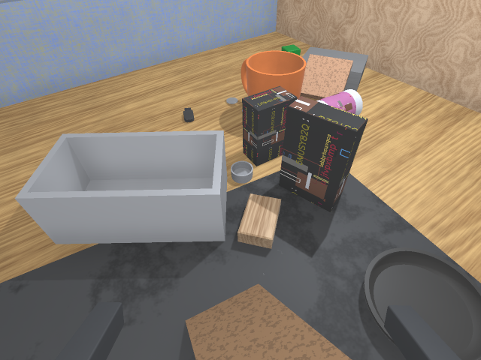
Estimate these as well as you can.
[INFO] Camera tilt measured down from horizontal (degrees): 45
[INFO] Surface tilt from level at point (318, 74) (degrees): 37
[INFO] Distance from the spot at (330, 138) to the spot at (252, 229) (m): 0.12
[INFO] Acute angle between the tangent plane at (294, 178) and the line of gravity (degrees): 0
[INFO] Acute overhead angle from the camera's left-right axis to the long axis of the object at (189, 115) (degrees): 78
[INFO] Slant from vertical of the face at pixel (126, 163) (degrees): 0
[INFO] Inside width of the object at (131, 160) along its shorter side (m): 0.09
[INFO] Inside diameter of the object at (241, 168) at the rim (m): 0.03
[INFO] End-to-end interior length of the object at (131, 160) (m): 0.18
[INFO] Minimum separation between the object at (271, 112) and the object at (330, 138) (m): 0.04
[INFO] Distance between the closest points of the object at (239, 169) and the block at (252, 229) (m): 0.04
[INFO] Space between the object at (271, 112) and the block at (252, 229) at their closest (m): 0.07
